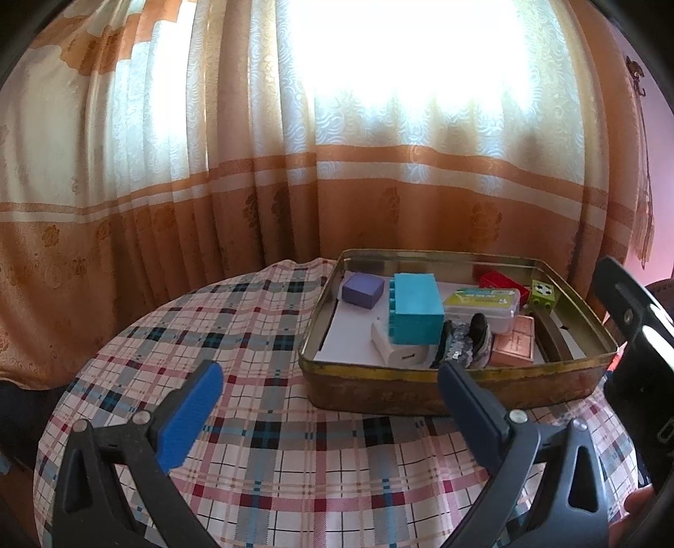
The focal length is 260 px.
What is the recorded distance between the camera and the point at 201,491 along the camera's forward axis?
4.56 inches

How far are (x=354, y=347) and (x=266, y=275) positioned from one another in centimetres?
19.2

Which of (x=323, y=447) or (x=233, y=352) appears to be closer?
(x=323, y=447)

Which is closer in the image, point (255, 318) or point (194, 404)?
point (194, 404)

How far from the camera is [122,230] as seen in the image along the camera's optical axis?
818mm

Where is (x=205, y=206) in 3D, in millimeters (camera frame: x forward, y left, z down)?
(588, 320, -211)

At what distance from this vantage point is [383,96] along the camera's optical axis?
38.6cm

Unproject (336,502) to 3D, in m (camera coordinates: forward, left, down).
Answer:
(0.117, -0.004, 0.129)

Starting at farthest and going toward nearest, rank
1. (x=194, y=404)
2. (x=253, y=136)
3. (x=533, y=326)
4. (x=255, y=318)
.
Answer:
(x=253, y=136) > (x=255, y=318) > (x=533, y=326) > (x=194, y=404)

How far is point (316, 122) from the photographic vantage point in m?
0.394

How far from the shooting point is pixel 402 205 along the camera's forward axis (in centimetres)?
42.0

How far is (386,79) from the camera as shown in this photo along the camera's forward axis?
348 mm

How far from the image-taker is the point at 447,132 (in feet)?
1.272

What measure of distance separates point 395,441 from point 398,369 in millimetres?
57

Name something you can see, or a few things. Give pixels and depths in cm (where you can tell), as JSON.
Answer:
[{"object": "plaid-covered round table", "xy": [261, 447], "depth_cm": 15.3}, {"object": "copper-coloured box", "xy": [514, 348], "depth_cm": 17.9}, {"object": "clear plastic case", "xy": [480, 306]}, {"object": "teal block", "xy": [417, 314], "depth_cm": 18.3}, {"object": "white adapter", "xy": [400, 354], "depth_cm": 19.8}, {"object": "purple block", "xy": [363, 290], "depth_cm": 28.7}]

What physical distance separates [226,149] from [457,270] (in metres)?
0.497

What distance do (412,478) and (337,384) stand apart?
0.084 meters

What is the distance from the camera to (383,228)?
49.5 centimetres
